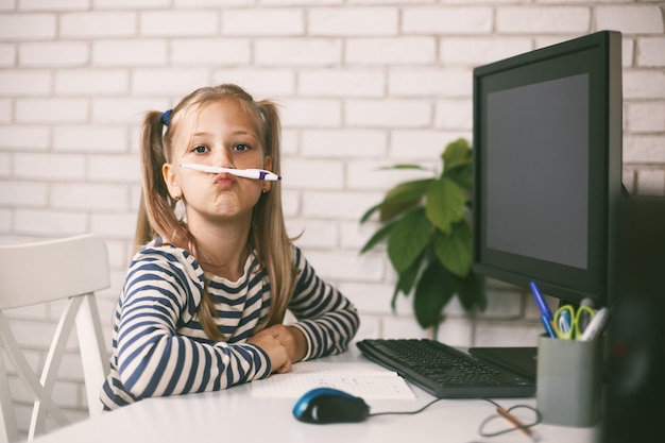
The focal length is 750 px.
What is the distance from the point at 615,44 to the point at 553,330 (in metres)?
0.43

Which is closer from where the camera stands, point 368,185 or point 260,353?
point 260,353

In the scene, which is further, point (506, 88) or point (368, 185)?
point (368, 185)

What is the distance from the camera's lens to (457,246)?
181cm

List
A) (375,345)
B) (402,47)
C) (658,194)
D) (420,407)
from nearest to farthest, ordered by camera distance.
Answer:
(658,194), (420,407), (375,345), (402,47)

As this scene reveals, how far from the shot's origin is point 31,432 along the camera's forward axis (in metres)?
1.34

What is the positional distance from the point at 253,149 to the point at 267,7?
818mm

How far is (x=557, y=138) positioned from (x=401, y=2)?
3.02ft

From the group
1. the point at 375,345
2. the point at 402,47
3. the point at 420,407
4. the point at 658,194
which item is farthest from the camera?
the point at 402,47

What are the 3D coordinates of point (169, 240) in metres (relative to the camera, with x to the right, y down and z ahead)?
(-0.30, 0.03, 1.37)

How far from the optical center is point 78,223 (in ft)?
7.30

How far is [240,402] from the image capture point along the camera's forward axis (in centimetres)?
104

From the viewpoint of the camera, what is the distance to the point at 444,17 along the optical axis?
79.3 inches

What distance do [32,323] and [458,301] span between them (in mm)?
1266

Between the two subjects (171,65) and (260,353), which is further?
(171,65)

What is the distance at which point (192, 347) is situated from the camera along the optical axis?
1097mm

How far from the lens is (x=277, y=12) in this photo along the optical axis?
2.09 meters

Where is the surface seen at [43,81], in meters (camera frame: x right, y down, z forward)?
(-0.87, -0.42, 2.25)

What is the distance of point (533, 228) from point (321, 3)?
3.36 feet

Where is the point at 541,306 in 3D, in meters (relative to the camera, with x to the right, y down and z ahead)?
(0.29, 0.12, 1.05)

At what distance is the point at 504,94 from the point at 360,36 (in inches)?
27.6

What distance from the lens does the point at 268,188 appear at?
1.52 m

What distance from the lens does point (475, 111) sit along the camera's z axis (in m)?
1.57
